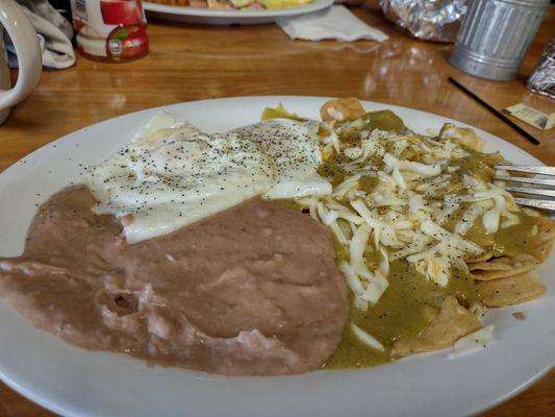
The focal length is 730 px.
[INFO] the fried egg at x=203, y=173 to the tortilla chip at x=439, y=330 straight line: 0.162 meters
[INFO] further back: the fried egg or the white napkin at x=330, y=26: the white napkin
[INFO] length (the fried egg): 0.137 meters
